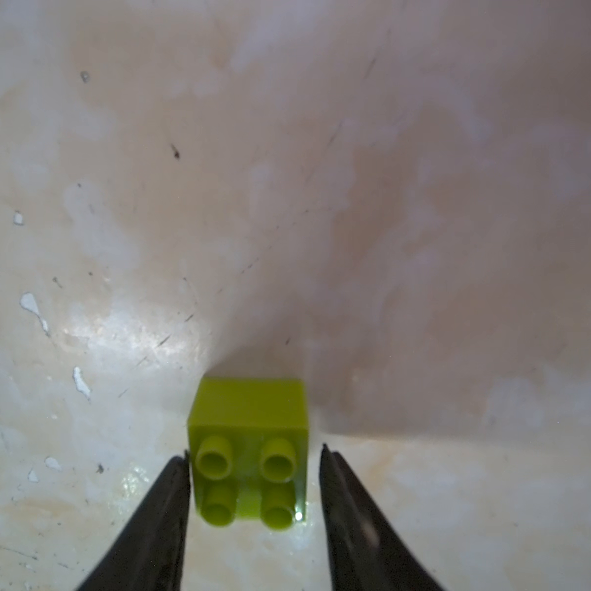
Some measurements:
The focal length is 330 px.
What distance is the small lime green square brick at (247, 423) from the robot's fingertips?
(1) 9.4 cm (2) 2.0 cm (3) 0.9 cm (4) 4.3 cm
2
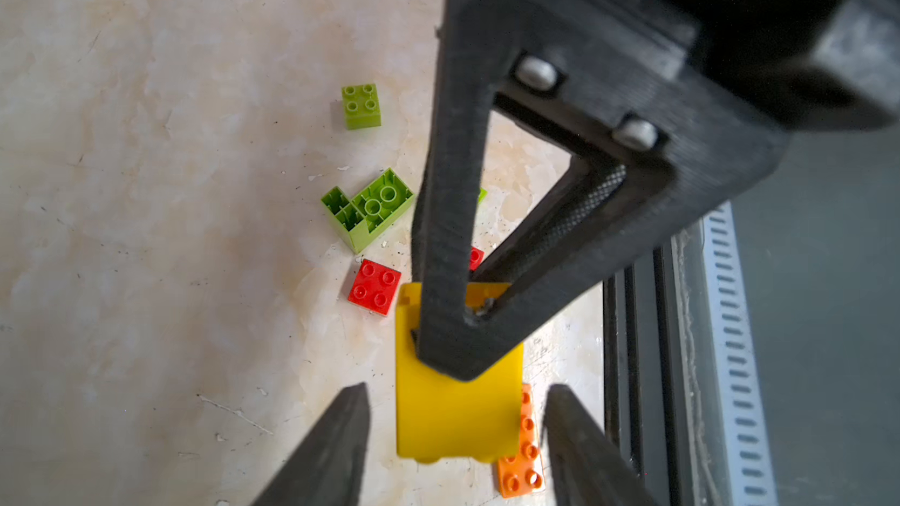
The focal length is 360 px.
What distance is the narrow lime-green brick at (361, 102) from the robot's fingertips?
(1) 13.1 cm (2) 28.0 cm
2
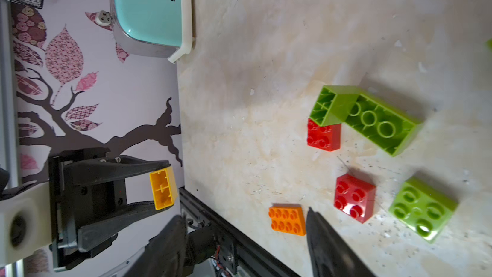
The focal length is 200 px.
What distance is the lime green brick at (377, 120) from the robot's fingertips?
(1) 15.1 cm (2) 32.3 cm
1
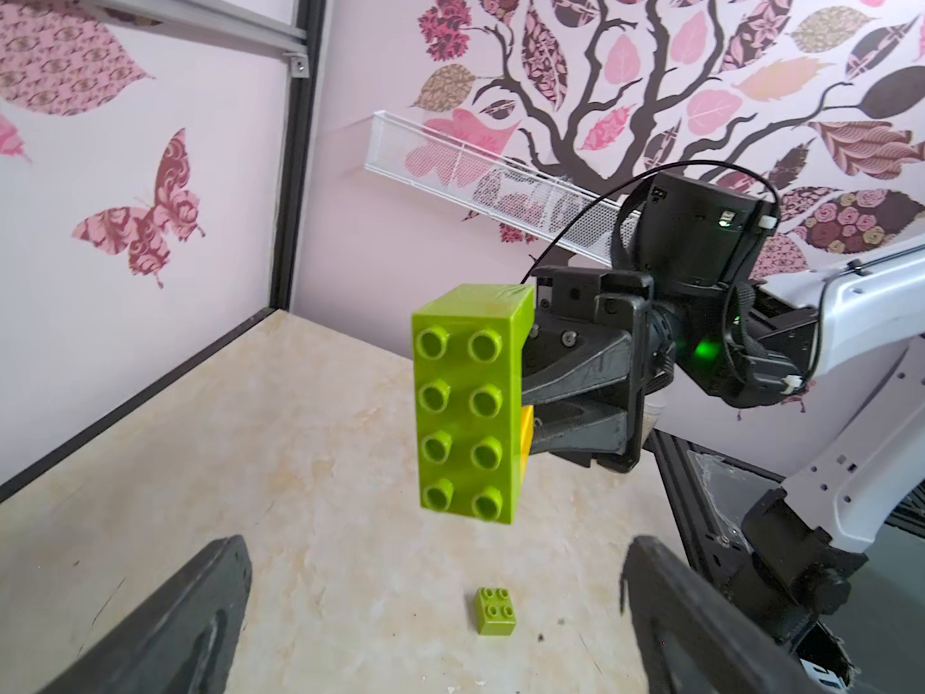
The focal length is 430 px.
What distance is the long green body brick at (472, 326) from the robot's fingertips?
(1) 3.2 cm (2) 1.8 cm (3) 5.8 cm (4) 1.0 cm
3
